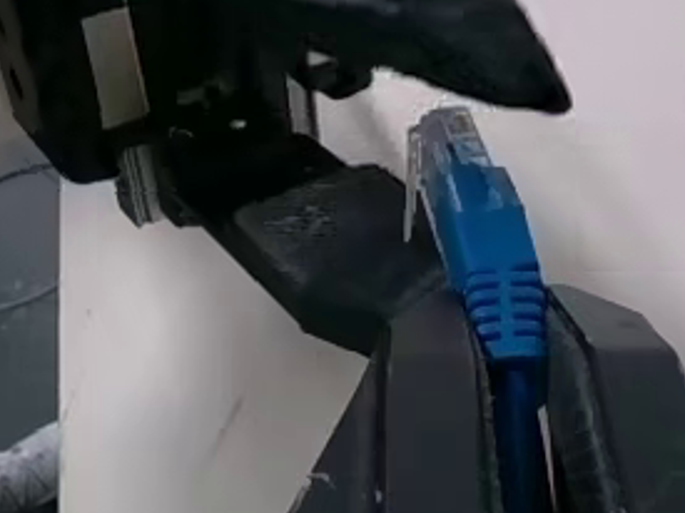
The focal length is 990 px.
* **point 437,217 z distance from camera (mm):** 102
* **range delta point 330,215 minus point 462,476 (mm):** 96
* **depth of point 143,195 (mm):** 184
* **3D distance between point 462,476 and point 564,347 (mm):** 18
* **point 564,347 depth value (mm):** 80
